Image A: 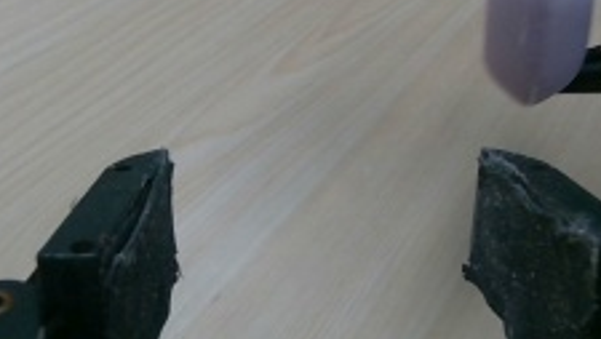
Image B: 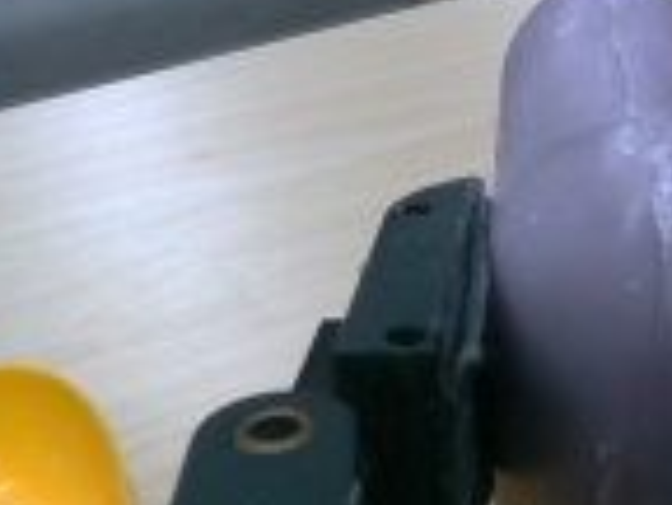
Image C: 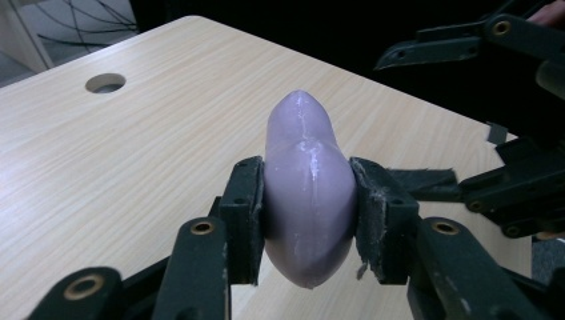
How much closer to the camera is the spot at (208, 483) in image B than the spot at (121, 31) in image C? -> 1884 millimeters
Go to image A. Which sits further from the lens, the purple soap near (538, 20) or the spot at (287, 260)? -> The spot at (287, 260)
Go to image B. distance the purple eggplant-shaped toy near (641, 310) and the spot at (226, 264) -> ~317 millimeters
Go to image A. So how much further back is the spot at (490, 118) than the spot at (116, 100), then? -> ~50 millimeters
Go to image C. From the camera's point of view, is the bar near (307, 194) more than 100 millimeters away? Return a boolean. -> False
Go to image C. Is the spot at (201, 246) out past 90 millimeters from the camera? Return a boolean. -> False
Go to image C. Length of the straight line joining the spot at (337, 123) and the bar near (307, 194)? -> ~320 millimeters
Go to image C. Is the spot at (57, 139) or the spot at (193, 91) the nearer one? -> The spot at (57, 139)
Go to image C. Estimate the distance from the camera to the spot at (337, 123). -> ~387 millimeters
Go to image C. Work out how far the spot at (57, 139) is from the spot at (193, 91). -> ~170 millimeters
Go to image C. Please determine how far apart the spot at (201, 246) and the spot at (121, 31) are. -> ~2351 millimeters
